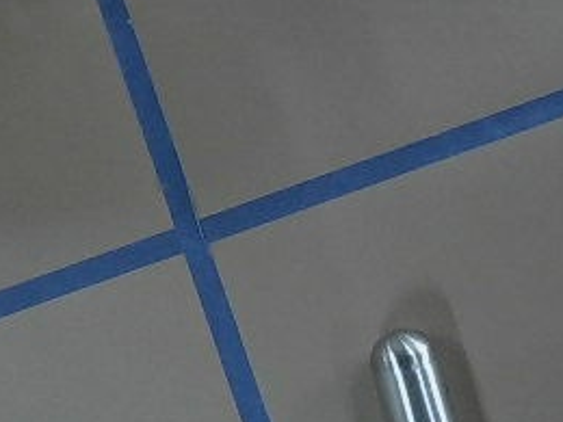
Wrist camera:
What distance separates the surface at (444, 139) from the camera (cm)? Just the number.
37.2
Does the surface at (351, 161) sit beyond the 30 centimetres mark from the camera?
Yes
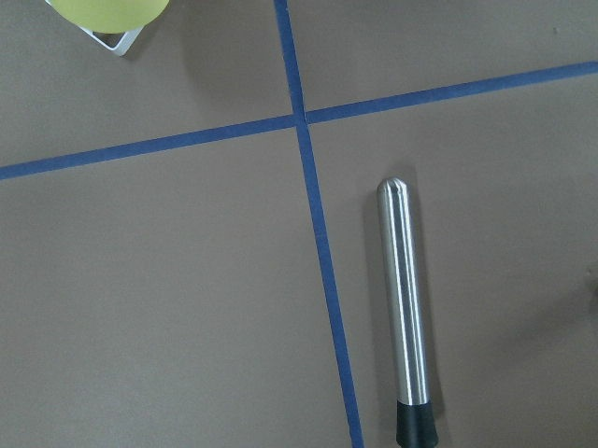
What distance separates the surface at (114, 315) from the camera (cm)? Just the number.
35.1
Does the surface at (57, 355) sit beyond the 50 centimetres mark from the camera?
No
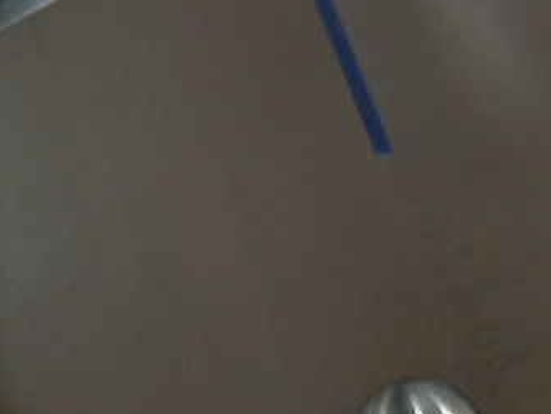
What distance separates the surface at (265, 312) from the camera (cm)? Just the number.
43.0
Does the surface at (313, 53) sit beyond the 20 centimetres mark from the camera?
Yes
